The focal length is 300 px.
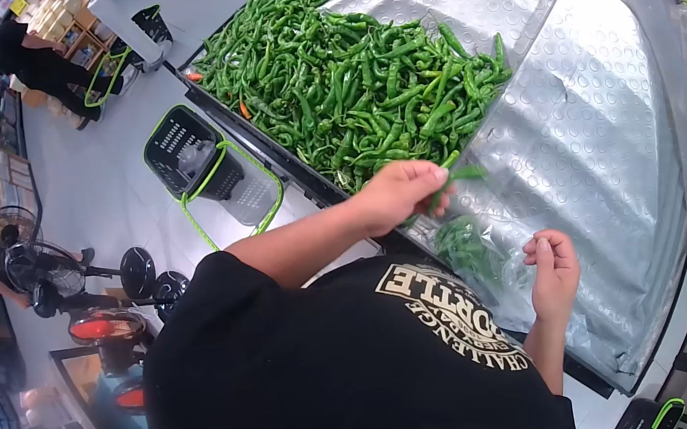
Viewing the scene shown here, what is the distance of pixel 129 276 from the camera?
1622 millimetres

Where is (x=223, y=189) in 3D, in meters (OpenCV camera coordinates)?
(-0.644, -0.127, 1.521)

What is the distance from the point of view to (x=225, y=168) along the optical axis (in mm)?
1403

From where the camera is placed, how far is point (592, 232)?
44.5cm

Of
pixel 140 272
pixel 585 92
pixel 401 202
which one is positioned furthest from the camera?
pixel 140 272

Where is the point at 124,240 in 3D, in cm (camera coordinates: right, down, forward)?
(-154.2, 20.0, 170.5)

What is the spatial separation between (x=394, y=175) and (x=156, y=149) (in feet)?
4.976

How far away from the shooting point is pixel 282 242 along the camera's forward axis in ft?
1.204

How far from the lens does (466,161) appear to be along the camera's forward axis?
516 mm

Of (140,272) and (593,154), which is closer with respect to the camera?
(593,154)

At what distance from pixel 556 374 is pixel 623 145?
0.441m

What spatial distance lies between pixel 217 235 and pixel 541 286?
5.318 ft

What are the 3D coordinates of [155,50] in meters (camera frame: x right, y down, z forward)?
(-0.574, -0.478, 0.674)

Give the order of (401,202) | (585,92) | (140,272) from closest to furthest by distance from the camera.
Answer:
(401,202) < (585,92) < (140,272)

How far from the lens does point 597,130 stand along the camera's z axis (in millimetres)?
401

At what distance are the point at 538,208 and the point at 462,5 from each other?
0.421 metres

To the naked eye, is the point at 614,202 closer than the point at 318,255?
No

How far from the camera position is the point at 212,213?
5.223ft

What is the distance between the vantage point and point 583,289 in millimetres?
467

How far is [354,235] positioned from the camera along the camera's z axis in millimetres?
365

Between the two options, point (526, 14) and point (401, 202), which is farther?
point (526, 14)

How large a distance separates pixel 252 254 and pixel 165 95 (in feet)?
6.942

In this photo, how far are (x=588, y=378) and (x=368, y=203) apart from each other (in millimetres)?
742
